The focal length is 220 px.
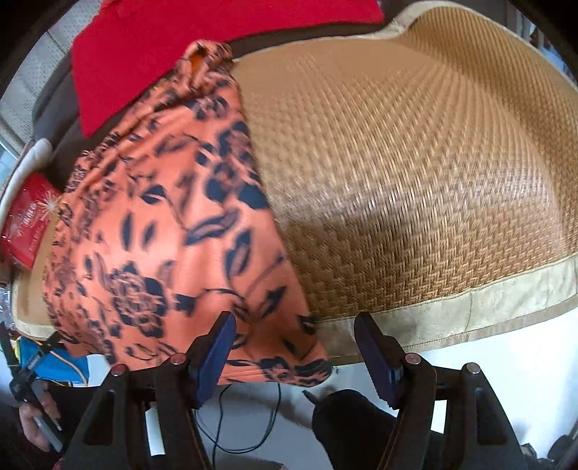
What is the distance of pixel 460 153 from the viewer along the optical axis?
109mm

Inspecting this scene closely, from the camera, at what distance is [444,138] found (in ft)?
0.37

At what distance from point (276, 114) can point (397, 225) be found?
12.9 centimetres

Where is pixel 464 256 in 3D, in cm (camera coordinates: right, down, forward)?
(10.9, 0.3, 10.9)

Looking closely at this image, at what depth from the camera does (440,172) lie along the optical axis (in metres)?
0.11

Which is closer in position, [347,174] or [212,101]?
[347,174]

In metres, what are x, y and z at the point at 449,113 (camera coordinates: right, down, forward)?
(0.123, -0.107, 0.114)

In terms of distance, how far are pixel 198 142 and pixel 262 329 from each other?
0.15m

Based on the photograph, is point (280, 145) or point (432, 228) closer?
point (432, 228)

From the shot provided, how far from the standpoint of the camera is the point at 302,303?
0.460 feet

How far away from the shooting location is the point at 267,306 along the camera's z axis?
14.0 cm

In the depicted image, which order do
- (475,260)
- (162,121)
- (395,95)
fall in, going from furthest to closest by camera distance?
(162,121) > (395,95) > (475,260)

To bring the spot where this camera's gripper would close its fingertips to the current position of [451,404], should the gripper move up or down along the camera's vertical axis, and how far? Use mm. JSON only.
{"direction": "down", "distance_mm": 22}

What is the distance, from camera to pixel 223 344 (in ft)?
0.30

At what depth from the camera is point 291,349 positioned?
0.15m

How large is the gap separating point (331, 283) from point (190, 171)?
130 millimetres

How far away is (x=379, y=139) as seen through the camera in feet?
0.42

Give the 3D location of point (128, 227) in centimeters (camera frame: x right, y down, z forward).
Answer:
(-13.6, -2.1, 14.8)

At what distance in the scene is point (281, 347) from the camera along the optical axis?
0.481 ft

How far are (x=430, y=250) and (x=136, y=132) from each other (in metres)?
0.29

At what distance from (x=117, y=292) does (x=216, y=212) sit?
124 mm

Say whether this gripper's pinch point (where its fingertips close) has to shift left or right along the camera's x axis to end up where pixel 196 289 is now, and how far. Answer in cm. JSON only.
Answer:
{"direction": "left", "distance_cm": 6.7}

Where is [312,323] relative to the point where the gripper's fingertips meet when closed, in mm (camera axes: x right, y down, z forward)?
(13, 12, 14)

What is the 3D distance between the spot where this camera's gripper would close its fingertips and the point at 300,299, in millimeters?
13

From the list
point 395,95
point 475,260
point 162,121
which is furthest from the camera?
point 162,121

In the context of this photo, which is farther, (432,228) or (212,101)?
(212,101)

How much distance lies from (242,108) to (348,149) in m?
0.11
